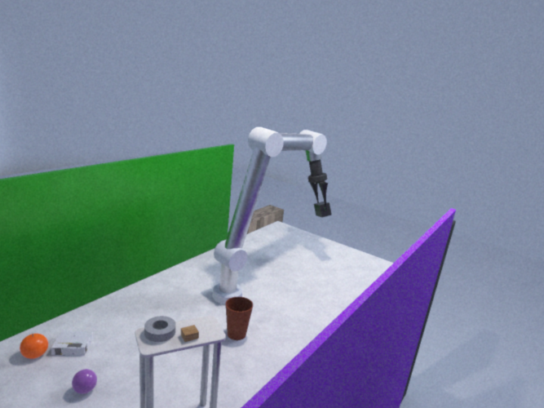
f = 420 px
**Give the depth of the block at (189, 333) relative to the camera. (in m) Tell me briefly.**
Estimated at 0.85 m.

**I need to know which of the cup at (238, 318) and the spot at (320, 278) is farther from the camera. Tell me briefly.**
The more distant is the spot at (320, 278).

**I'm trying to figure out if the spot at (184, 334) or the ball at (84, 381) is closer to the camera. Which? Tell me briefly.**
The spot at (184, 334).

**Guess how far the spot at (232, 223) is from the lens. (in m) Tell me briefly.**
Estimated at 1.39 m.

